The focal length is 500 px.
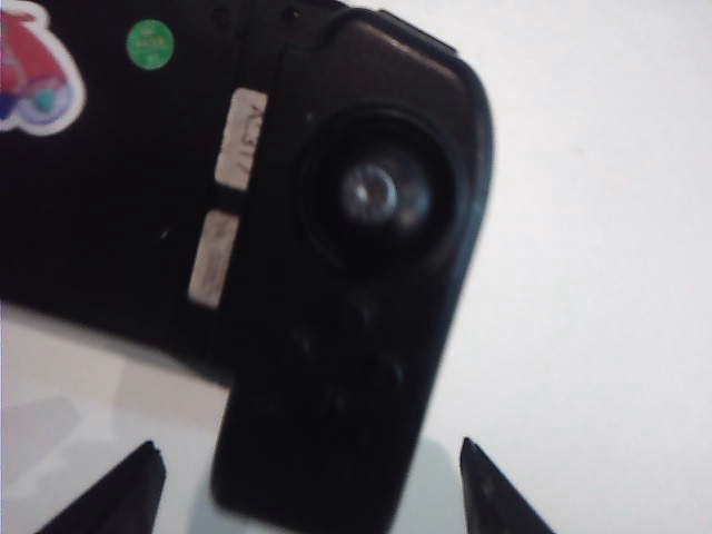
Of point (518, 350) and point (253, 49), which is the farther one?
point (518, 350)

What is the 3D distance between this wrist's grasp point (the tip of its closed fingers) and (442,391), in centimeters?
5.4

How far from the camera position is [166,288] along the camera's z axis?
0.11 m

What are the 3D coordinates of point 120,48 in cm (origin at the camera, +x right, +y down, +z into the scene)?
(-4.8, -4.3, 10.1)

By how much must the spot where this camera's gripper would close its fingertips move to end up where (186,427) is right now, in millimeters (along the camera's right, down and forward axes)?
(-44, 12, 57)

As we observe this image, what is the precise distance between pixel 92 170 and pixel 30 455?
0.11 meters

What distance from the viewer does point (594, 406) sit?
5.36 inches

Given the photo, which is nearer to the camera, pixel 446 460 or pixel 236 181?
pixel 236 181

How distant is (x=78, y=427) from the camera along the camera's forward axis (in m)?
0.16

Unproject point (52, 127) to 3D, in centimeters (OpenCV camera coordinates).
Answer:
(-6.4, -2.9, 10.5)

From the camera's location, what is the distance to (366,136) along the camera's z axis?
0.09m

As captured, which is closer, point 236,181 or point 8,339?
point 236,181

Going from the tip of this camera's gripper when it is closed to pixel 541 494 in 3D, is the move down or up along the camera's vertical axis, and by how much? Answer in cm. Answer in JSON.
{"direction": "down", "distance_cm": 2.7}

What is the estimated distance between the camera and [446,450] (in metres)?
0.14

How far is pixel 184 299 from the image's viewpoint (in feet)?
0.35

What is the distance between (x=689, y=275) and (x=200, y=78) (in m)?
0.12

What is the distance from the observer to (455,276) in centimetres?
8.9

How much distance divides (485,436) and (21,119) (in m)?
0.14

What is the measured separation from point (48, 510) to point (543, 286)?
17.2 cm

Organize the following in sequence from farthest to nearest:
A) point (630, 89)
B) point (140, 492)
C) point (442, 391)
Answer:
point (442, 391) > point (630, 89) > point (140, 492)

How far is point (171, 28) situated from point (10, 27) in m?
0.04

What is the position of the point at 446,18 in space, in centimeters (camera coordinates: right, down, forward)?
(2.0, -5.8, 11.9)

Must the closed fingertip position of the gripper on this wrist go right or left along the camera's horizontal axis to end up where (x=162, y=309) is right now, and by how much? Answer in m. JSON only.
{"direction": "left", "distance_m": 0.034}

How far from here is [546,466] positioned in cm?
14.1

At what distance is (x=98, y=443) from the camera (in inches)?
6.22

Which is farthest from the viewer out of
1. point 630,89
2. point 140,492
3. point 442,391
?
point 442,391

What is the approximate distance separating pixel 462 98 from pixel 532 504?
0.381 feet
